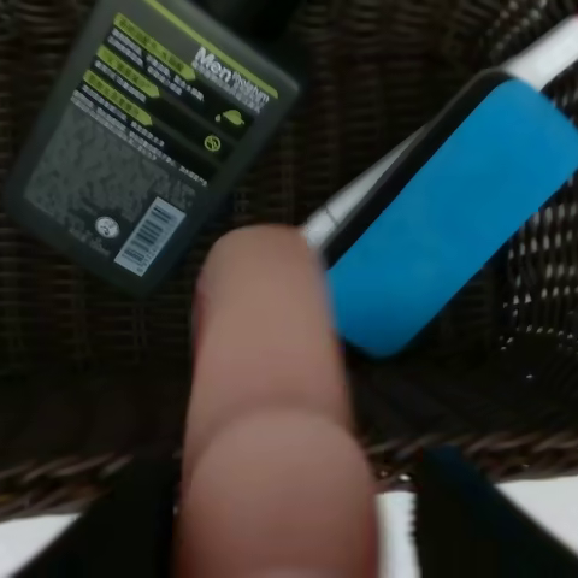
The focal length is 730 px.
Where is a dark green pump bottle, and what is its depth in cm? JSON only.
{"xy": [149, 134], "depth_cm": 21.1}
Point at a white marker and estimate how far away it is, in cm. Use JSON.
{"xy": [558, 36], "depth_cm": 25.6}
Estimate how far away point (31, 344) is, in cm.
27.4
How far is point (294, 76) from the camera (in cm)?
19.8
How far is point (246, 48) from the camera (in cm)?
19.4
